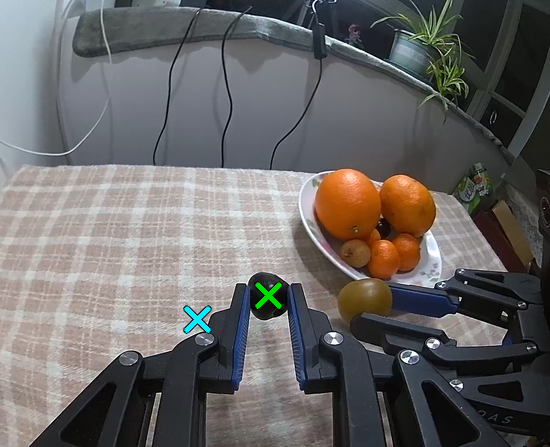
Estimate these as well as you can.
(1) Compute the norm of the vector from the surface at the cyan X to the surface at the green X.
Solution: 2.9 inches
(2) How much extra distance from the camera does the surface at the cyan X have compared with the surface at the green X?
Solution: 1.6 inches
